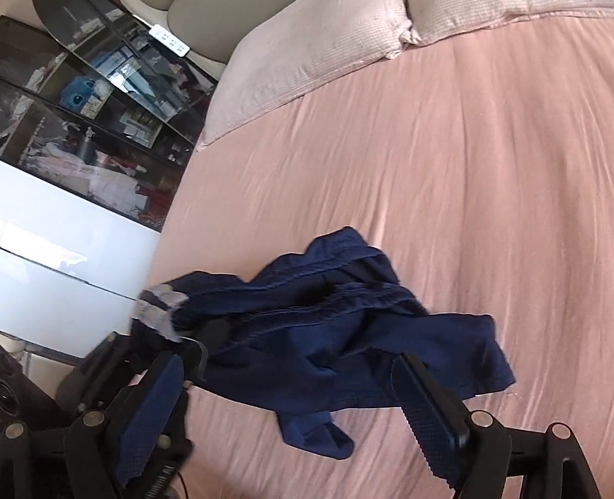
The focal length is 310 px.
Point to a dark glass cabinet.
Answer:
[54, 112]

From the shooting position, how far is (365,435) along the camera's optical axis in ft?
0.815

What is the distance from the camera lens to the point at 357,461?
0.789ft

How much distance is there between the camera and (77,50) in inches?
41.85

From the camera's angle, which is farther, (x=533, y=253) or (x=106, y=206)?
(x=106, y=206)

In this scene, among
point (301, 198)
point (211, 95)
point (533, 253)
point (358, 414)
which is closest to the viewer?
point (533, 253)

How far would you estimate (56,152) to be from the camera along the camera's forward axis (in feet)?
3.632

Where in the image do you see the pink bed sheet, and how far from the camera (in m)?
(516, 172), 0.242 m

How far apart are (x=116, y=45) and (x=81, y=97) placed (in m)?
0.368

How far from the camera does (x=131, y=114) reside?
1389 millimetres

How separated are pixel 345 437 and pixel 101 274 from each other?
1.464 metres

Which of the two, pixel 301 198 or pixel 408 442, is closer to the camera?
pixel 408 442

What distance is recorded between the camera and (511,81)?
26.9cm

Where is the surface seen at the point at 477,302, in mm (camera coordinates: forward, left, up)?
(232, -145, -42)

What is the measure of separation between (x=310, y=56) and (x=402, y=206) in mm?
397

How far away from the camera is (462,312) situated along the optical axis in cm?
23.9

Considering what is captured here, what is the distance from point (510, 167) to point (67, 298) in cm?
163.6

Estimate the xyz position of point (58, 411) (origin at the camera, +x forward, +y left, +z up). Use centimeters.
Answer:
(12.9, 15.7, -10.1)

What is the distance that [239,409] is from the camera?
14.62 inches
